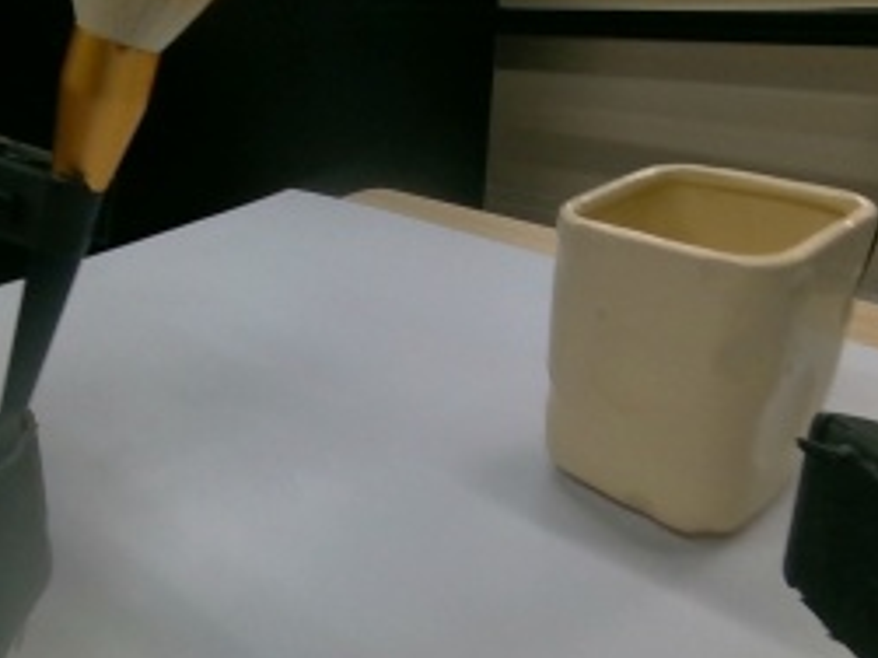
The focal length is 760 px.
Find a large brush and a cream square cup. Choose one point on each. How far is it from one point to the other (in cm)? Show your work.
Large brush: at (138, 1), depth ~ 20.0 cm
Cream square cup: at (708, 253), depth ~ 21.9 cm
Difference in the image plane ~ 17.2 cm
Depth difference = 21.9 - 20.0 = 1.9 cm
Total distance = sqrt(difference in the image plane**2 + depth difference**2) = sqrt(17.2**2 + 1.9**2) = 17.3 cm
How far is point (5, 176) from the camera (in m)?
0.222
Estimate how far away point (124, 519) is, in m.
0.308
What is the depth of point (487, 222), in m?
0.636
